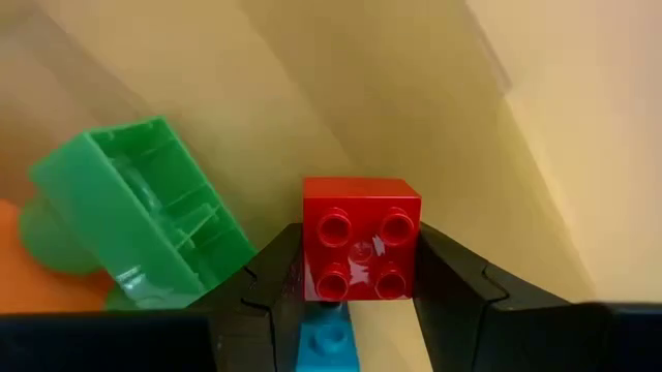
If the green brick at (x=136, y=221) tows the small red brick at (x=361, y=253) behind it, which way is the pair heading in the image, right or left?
Left.

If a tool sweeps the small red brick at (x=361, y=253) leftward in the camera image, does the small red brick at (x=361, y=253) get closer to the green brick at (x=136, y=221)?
Yes.

